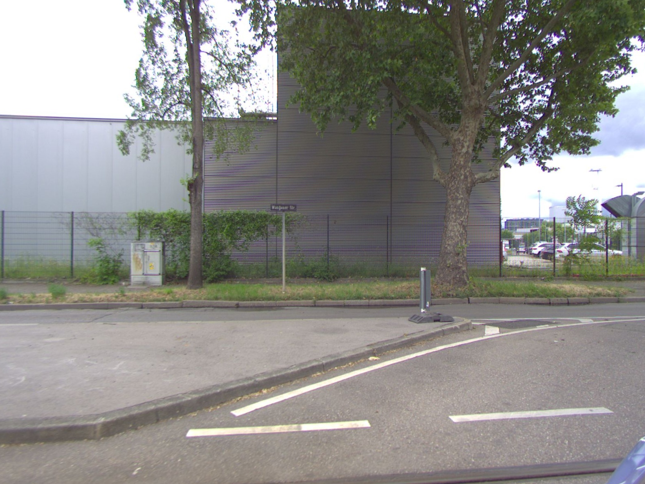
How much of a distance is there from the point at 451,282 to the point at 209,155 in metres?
12.4

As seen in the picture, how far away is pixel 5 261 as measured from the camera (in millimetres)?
17849

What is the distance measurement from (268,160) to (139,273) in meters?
7.62

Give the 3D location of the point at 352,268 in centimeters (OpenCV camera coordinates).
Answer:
(128, 108, 1731)

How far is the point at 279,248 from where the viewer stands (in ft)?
63.5

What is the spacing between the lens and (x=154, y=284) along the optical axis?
15.3 meters

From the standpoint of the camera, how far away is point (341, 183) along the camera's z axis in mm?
19588

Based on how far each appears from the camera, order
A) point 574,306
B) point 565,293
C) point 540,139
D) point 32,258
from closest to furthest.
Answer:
point 574,306 → point 565,293 → point 540,139 → point 32,258

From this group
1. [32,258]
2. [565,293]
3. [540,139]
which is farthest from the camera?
[32,258]

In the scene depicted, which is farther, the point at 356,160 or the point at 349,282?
the point at 356,160

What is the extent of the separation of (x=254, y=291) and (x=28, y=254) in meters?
13.2

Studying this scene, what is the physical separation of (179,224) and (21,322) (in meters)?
7.47

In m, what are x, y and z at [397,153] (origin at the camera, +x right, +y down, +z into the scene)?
(3.68, -4.16, 19.81)

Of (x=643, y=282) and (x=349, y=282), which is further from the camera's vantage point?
(x=643, y=282)

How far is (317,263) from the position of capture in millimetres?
16650

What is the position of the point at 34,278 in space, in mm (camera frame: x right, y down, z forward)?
(-10849, 1321, 15473)

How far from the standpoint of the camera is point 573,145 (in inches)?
700

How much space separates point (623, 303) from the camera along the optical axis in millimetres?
11867

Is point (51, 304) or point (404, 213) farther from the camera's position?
point (404, 213)

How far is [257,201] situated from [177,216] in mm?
4429

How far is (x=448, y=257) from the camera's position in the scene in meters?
12.9

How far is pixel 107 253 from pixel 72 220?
143 inches

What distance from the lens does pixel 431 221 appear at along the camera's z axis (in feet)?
65.5
